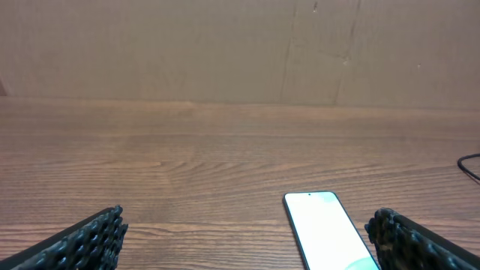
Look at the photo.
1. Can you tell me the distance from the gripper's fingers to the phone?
The phone sits 22.0cm from the gripper's fingertips.
